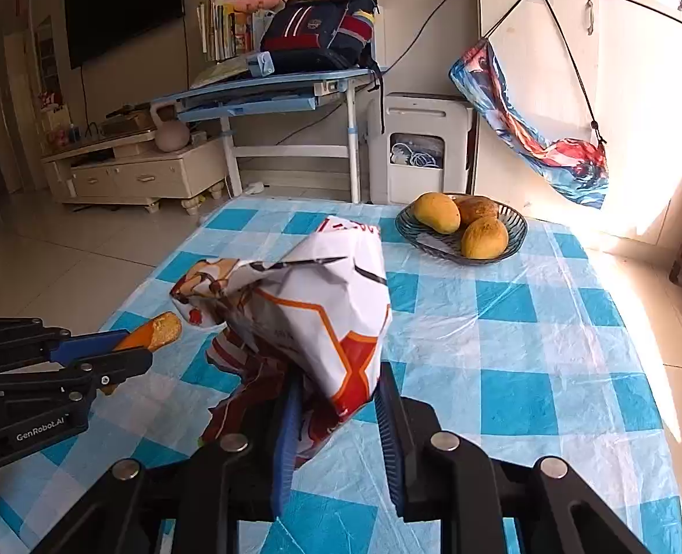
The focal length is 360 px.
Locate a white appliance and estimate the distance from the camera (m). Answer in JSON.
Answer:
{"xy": [420, 147], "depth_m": 1.191}

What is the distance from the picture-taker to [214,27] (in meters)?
1.158

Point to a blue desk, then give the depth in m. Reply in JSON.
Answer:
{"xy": [275, 90], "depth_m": 1.058}

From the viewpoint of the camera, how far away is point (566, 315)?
272mm

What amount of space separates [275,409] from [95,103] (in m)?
2.744

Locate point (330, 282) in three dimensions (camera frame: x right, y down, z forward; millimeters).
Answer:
(-3, 1, 94)

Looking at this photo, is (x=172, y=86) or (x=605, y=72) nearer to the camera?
(x=605, y=72)

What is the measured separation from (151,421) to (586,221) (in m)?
1.368

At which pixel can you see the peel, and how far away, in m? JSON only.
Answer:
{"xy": [153, 334], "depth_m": 0.197}

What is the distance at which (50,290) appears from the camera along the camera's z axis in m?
1.139

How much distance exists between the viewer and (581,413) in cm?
19.2

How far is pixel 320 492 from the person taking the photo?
6.88 inches

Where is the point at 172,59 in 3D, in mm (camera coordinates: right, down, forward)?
(-897, -1175, 1499)

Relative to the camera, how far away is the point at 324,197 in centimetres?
155.5

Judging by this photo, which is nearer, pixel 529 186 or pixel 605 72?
pixel 605 72

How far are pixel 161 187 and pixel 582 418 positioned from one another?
5.693 ft

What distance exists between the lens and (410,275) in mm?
340

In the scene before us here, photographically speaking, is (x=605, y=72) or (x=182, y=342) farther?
(x=605, y=72)

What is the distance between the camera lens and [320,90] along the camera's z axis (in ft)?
3.141

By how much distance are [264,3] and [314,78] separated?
71.3cm
